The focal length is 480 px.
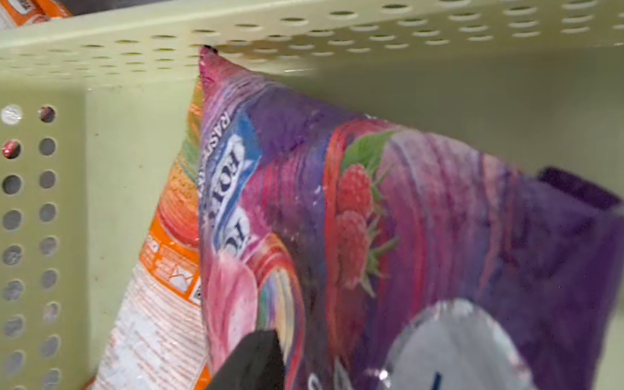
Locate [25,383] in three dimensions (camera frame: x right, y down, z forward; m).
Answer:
(-0.126, 0.075, 0.256)

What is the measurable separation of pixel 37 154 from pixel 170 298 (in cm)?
9.9

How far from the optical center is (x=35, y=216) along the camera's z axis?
25.1 centimetres

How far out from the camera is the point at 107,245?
0.27 meters

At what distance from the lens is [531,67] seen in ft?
0.53

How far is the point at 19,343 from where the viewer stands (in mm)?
252

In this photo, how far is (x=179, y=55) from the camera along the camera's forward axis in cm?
18.3

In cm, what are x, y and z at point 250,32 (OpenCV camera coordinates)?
(-1.8, -4.6, 14.2)

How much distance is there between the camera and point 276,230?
0.360 ft

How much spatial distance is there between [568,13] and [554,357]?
0.302ft

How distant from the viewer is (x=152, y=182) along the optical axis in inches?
9.95

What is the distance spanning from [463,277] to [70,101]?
24.3cm

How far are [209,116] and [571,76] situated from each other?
12.3cm

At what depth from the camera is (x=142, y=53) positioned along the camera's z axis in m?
0.18

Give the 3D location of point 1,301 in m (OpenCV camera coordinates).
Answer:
(-0.133, 0.039, 0.244)

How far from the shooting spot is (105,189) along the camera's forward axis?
0.27 meters

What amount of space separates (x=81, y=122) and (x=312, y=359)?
218mm
